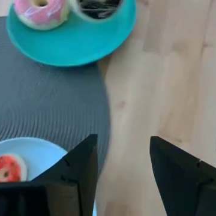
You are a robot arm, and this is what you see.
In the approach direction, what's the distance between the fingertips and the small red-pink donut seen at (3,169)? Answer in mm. About 99mm.
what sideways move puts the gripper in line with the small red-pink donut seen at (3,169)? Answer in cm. Left by 13.9cm.
